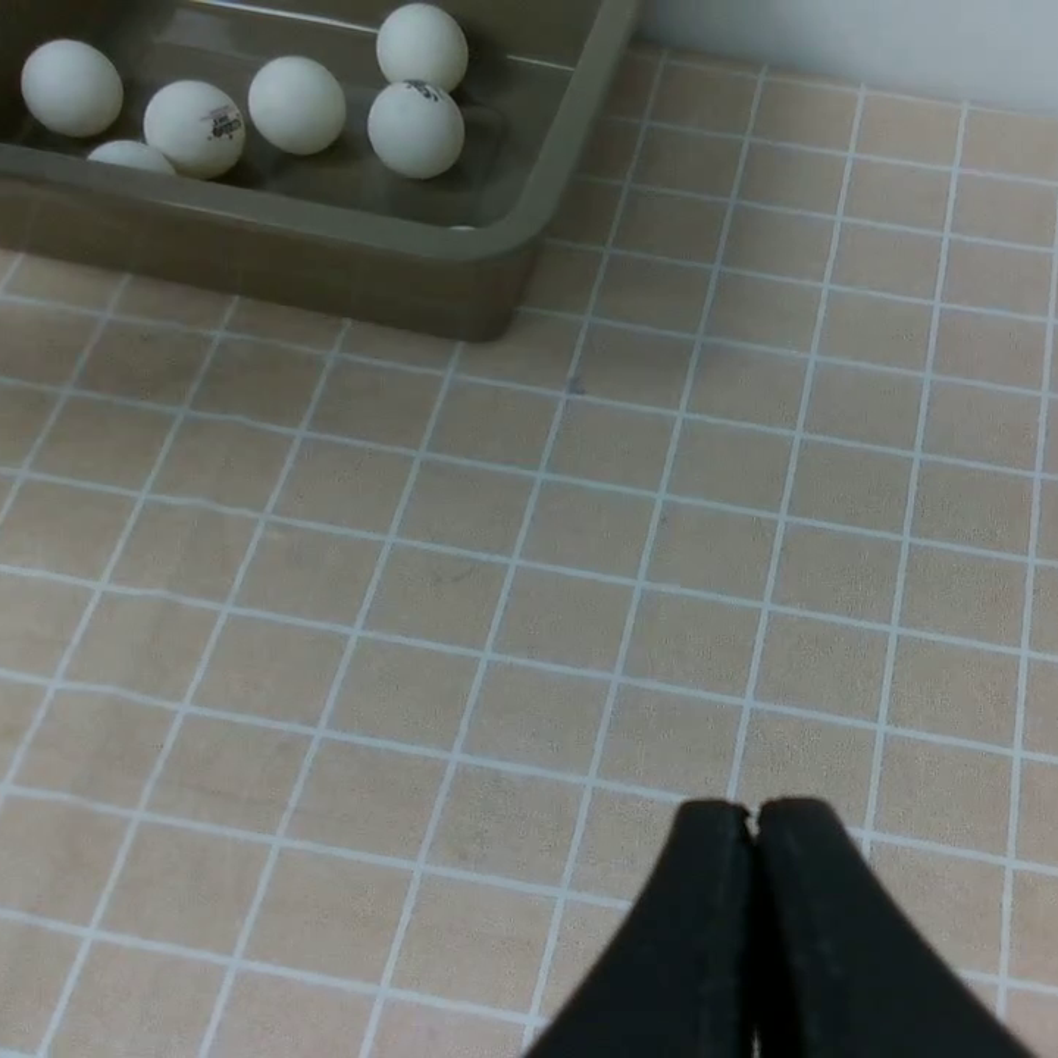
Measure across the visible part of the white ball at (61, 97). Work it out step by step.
Physical size ≈ 3.9 cm
Endpoints: (38, 121), (103, 56)
Size in the image = √((103 − 38)² + (121 − 56)²) = 92 px
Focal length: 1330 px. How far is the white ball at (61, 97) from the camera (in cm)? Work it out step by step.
Distance from the camera = focal length × physical size ÷ size in the image = 1330 × 3.9 ÷ 92 = 56.4 cm
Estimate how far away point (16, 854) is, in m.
0.44
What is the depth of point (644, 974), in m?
0.09
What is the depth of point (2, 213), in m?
0.53
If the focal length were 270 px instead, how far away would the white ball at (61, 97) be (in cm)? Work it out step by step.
Distance from the camera = focal length × physical size ÷ size in the image = 270 × 3.9 ÷ 92 = 11.4 cm
